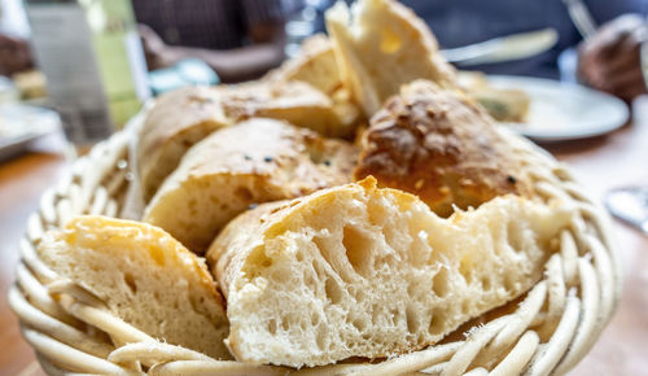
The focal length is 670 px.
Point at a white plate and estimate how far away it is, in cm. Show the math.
Pixel: (564, 109)
Edges: (489, 83), (625, 122)
Size in pixels = sqrt((625 - 489)^2 + (122 - 83)^2) = 141 px
Actual size: about 13.5 cm
Distance from the camera = focal length * actual size / size in pixels = 670 * 13.5 / 141 = 64.1 cm
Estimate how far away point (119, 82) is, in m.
0.542
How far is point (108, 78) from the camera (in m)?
0.534
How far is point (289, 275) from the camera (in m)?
0.252
